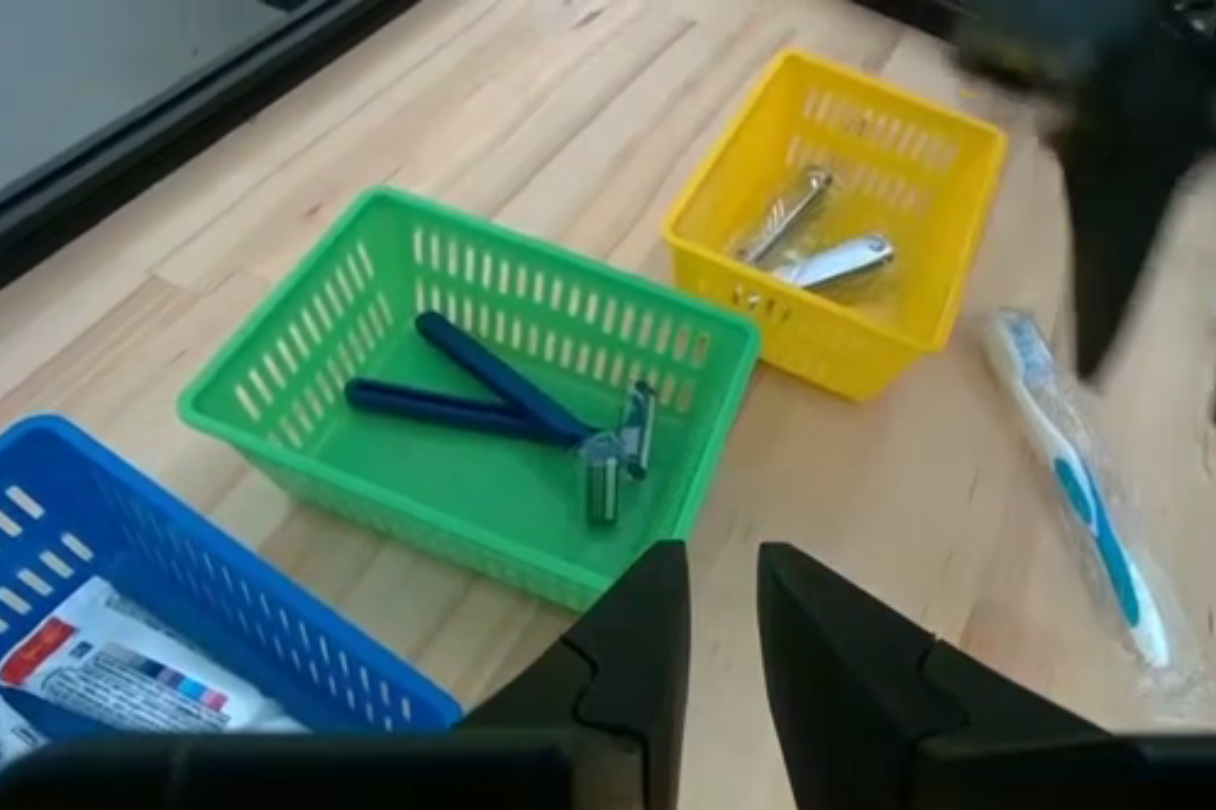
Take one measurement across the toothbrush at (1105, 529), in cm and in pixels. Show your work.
True size ≈ 16.2 cm
Edge pixels: (999, 315), (1171, 660)
Apparent size = √((1171 − 999)² + (660 − 315)²) = 385 px
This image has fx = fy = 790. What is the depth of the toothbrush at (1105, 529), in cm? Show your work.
Depth = focal length × true size / apparent size = 790 × 16.2 / 385 = 33.2 cm
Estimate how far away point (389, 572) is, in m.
0.267
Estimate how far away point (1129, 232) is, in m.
0.218
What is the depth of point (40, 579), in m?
0.234
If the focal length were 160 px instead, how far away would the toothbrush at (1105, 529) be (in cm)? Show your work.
Depth = focal length × true size / apparent size = 160 × 16.2 / 385 = 6.7 cm
